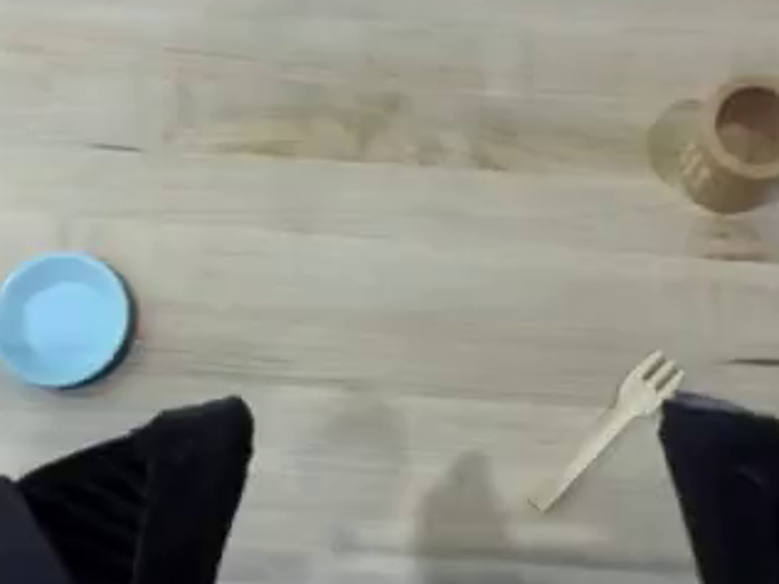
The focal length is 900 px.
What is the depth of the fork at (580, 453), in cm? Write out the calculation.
True span ≈ 11.3 cm
Edges: (531, 503), (672, 362)
Span in the image = √((672 - 531)² + (503 - 362)²) = 199 px
Distance from the camera = focal length × true span / span in the image = 900 × 11.3 / 199 = 51.1 cm
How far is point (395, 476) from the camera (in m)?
0.504
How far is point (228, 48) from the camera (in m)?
0.550
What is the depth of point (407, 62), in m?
0.546
